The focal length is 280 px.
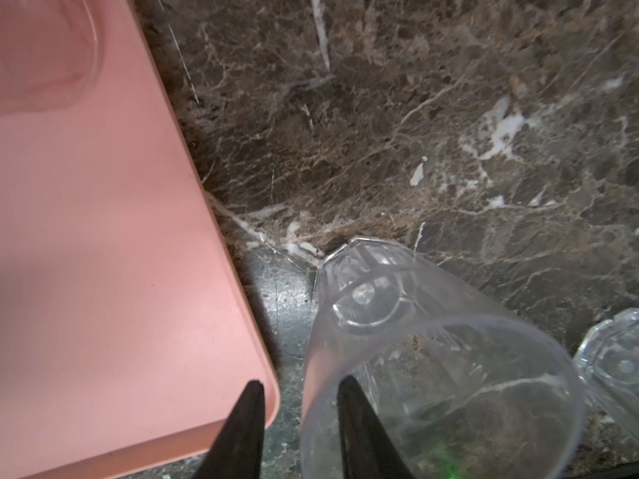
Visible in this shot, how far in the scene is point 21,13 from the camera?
0.352 feet

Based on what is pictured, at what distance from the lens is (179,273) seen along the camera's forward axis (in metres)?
0.149

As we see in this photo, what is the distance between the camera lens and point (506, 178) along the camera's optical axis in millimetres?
156

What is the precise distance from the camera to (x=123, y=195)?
134 mm

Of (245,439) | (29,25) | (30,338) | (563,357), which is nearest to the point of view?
(245,439)

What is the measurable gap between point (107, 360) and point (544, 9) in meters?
0.290

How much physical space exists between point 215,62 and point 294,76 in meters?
0.037

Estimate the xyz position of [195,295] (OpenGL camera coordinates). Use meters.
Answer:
(-0.071, -0.030, -0.154)

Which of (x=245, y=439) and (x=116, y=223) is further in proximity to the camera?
(x=116, y=223)

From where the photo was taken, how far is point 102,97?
0.120m

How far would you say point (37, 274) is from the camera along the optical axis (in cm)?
14.1

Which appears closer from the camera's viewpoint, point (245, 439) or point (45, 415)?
point (245, 439)

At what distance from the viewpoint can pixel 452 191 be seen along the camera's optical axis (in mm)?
155

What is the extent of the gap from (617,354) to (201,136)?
27.1 cm

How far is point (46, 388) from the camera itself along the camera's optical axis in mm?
163

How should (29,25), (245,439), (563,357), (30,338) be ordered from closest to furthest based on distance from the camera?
(245,439) → (29,25) → (30,338) → (563,357)

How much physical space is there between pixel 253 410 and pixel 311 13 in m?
0.149

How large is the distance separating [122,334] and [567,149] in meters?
0.267

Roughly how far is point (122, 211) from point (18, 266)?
67 millimetres

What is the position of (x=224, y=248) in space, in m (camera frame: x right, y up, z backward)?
(-0.049, -0.004, -0.137)

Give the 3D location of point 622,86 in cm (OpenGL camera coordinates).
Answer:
(15.1, 7.2, -14.7)

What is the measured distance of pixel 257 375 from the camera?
174mm
